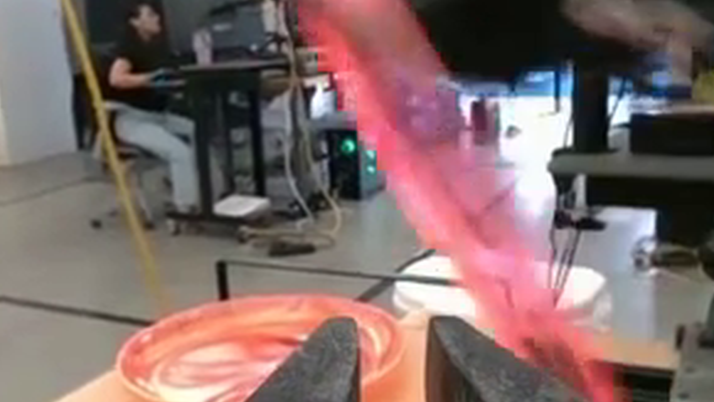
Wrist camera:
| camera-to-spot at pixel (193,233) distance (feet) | 14 |
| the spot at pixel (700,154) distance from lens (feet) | 3 |
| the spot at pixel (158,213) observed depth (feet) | 15 |
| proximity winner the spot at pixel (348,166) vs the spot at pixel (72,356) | spot at pixel (72,356) |
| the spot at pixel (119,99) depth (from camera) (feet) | 14 |
